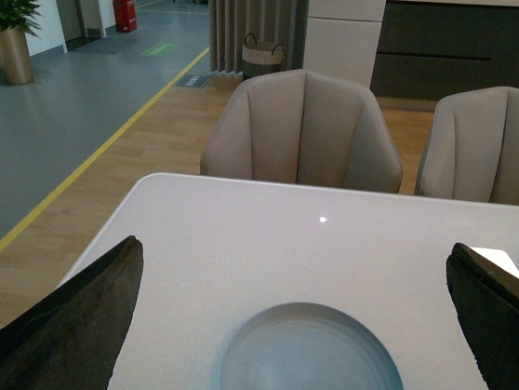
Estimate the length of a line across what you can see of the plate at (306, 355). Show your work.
Real size ≈ 19.0 cm
Edge pixels: (227, 347), (384, 347)
Apparent size = 384 - 227 = 157 px
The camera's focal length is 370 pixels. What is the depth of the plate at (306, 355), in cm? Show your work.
Depth = focal length * real size / apparent size = 370 * 19.0 / 157 = 44.8 cm
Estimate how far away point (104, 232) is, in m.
0.673
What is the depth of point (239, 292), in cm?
55.1
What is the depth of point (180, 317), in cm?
51.1
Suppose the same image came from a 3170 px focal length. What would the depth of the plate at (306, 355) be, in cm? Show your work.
Depth = focal length * real size / apparent size = 3170 * 19.0 / 157 = 383.6 cm
